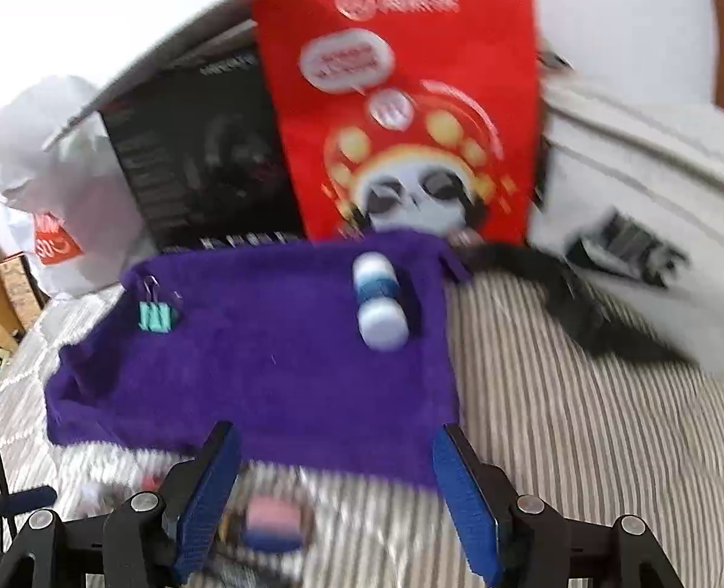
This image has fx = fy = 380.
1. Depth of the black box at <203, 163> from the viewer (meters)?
0.355 meters
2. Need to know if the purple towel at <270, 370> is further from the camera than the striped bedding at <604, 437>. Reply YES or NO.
YES
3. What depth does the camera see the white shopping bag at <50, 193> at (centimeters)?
29.7 centimeters
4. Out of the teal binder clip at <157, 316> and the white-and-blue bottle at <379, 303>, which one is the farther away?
the teal binder clip
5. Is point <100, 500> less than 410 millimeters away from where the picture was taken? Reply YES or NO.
YES
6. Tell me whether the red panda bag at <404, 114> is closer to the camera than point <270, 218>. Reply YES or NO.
YES
